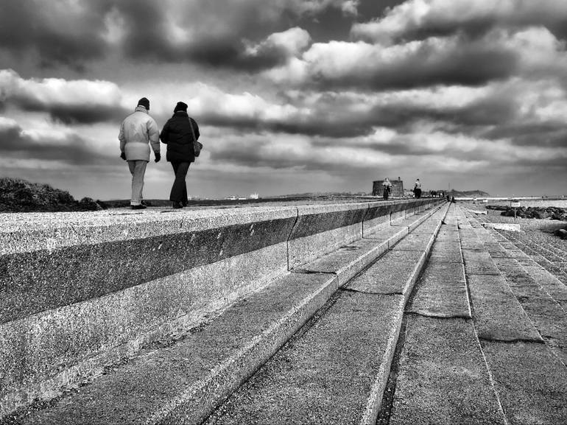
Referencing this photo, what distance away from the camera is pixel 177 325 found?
2.30 metres

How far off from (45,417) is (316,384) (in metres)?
1.17

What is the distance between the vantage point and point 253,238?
3141 millimetres

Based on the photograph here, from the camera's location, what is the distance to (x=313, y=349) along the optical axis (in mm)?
2381

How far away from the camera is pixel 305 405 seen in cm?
175

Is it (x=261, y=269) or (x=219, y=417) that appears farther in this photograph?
(x=261, y=269)

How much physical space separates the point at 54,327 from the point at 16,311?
0.61 ft

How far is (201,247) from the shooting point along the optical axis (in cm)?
248

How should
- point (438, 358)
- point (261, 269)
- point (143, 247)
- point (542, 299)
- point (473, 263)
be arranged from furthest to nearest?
point (473, 263) → point (542, 299) → point (261, 269) → point (438, 358) → point (143, 247)

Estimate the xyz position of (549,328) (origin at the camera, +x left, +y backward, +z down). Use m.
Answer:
(-2.38, -3.45, 1.04)

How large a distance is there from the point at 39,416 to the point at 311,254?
3450mm

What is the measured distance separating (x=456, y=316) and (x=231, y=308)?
6.39 ft

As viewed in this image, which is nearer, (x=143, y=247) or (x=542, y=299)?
(x=143, y=247)

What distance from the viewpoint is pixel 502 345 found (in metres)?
2.92

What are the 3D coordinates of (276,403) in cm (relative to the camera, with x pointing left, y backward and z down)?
(3, -179, 88)

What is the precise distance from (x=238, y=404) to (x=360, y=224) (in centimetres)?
572

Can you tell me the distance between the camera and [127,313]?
1.95 meters

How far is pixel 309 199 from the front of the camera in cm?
2200

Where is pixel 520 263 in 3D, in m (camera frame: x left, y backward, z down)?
(-4.29, -6.96, 0.92)

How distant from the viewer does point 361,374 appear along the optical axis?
2.03 meters

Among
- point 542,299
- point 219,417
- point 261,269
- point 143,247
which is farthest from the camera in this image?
point 542,299

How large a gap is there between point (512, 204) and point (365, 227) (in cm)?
4020

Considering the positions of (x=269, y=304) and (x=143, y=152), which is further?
(x=143, y=152)
